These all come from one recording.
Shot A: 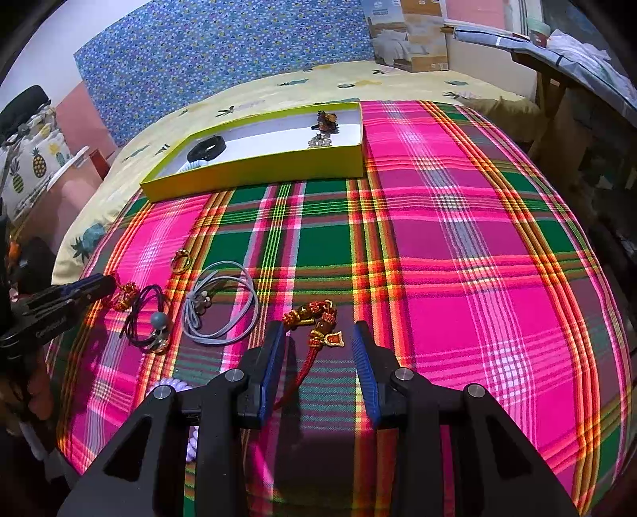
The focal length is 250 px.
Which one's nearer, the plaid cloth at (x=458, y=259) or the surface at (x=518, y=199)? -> plaid cloth at (x=458, y=259)
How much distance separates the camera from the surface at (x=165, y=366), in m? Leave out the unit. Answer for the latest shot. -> 0.130
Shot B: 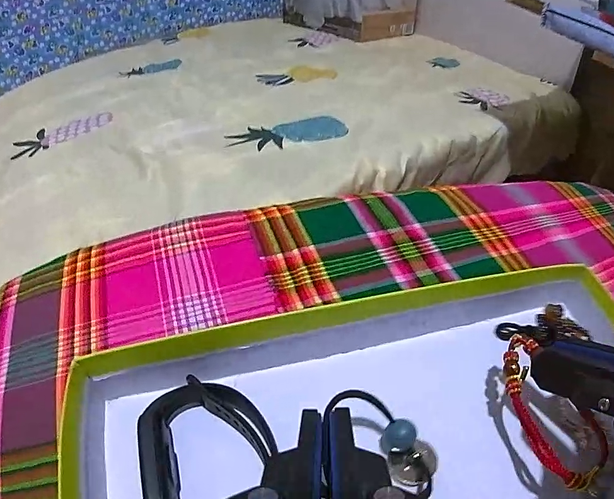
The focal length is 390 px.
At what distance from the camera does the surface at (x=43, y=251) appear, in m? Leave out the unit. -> 0.339
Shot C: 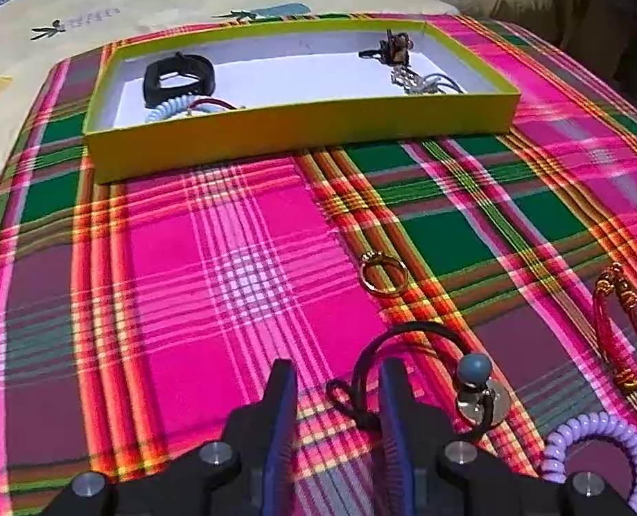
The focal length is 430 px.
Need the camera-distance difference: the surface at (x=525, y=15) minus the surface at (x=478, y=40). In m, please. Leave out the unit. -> 0.517
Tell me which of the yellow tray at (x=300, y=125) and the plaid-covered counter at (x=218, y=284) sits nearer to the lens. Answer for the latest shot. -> plaid-covered counter
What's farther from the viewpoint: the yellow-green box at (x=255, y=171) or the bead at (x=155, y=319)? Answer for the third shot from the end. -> yellow-green box
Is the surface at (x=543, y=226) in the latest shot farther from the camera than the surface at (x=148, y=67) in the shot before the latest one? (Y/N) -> N
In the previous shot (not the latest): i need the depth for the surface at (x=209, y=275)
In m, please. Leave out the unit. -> 0.214
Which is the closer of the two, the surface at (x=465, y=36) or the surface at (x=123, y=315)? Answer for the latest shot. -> surface at (x=123, y=315)
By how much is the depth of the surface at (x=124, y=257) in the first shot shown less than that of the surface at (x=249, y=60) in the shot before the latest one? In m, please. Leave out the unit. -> 0.665
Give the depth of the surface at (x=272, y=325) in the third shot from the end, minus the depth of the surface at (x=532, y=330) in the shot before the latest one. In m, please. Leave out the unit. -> -0.070
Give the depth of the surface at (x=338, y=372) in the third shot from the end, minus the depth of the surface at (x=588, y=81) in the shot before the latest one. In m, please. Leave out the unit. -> -0.753
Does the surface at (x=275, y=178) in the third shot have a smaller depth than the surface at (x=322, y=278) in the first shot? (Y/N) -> N
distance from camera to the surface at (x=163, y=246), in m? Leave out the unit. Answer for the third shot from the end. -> 0.203
